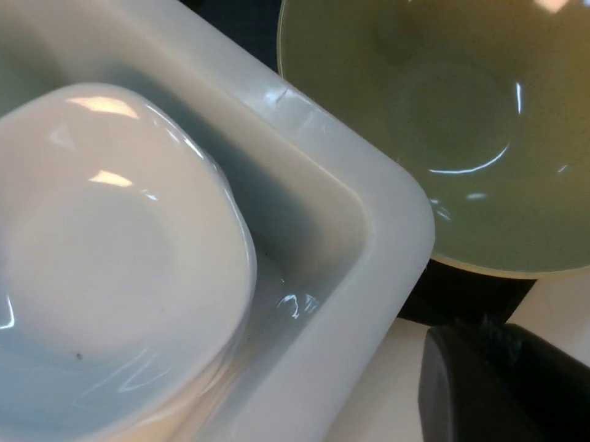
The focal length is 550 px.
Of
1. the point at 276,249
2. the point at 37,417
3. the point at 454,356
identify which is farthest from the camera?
the point at 276,249

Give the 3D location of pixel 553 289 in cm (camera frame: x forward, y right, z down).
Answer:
(33.9, 15.3, 4.1)

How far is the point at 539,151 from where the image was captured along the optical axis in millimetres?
346

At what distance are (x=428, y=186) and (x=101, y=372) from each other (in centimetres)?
21.8

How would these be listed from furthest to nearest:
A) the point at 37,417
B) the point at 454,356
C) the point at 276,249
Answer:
the point at 276,249, the point at 37,417, the point at 454,356

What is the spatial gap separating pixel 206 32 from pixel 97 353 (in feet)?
0.432

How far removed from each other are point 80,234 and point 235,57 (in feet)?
0.314

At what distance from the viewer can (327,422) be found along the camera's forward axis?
17.8cm

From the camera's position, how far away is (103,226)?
22.5 cm

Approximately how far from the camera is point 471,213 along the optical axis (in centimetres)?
31.9

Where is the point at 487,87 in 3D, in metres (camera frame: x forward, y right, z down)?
(0.369, 0.124, -0.086)

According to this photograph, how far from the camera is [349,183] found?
0.649 ft

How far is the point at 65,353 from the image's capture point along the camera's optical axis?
21.1 cm

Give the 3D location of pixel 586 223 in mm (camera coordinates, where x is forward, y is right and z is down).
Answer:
(295, 149, 2)

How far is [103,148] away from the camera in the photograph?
22.1cm

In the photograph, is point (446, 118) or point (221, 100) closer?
point (221, 100)

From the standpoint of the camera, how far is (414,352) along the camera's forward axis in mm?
326

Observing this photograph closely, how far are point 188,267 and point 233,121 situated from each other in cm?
6.0

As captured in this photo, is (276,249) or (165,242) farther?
(276,249)

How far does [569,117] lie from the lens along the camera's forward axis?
1.111 ft

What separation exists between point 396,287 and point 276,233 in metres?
0.115

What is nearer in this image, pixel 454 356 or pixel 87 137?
pixel 454 356
